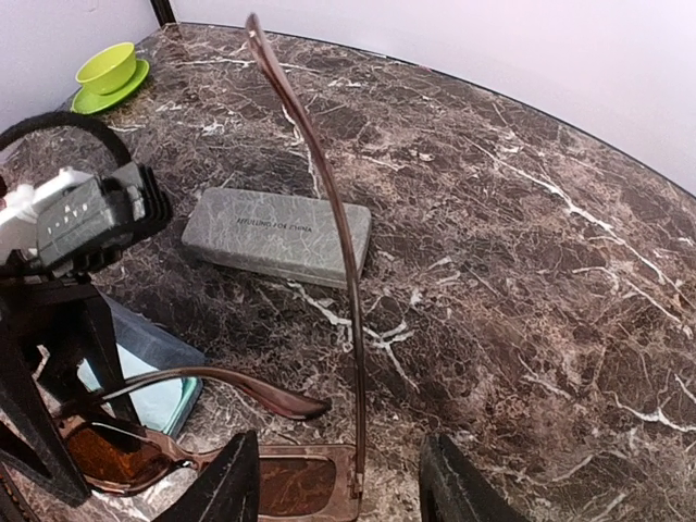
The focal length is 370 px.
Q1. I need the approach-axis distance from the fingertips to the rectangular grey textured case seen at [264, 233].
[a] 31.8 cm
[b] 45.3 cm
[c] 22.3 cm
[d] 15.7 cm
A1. c

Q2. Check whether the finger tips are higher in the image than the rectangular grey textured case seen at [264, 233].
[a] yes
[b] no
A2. b

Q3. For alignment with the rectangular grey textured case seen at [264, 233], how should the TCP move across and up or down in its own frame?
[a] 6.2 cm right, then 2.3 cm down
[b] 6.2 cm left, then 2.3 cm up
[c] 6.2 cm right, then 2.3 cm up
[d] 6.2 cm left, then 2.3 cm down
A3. d

